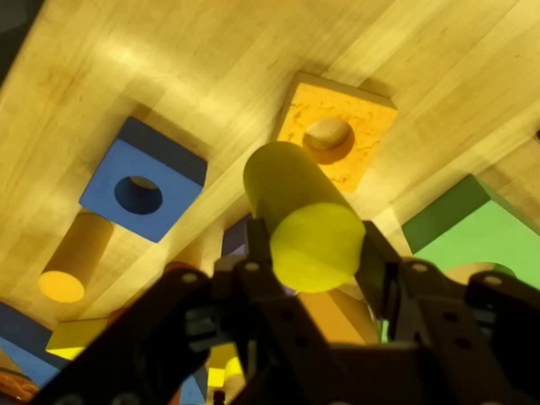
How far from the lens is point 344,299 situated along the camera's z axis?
0.427 meters

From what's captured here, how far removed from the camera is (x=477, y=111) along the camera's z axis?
0.319 metres

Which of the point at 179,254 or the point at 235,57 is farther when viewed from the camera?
the point at 179,254

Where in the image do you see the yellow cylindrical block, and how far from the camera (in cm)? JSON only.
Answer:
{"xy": [302, 214], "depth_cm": 14.7}

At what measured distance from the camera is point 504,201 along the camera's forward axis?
0.352m

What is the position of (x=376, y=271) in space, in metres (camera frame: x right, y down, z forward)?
(0.037, 0.024, 0.147)

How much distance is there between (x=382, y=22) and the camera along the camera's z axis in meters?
0.278

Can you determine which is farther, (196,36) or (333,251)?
(196,36)

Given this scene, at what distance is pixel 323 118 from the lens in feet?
0.971

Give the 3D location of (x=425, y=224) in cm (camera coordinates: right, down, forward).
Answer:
(13.2, 1.8, 36.3)

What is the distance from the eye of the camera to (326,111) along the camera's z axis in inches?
11.53

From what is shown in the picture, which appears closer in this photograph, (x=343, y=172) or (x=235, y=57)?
(x=235, y=57)

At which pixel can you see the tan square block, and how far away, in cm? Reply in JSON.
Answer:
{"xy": [364, 127], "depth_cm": 30.1}

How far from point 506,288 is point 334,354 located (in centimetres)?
6.2

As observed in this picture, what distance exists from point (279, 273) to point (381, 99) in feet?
0.636

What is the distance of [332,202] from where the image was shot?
0.494 ft

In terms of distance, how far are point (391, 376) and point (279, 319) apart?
0.026 metres

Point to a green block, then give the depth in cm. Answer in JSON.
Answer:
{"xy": [513, 242], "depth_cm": 34.8}

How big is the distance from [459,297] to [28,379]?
0.600 metres

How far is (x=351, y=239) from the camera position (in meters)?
0.154
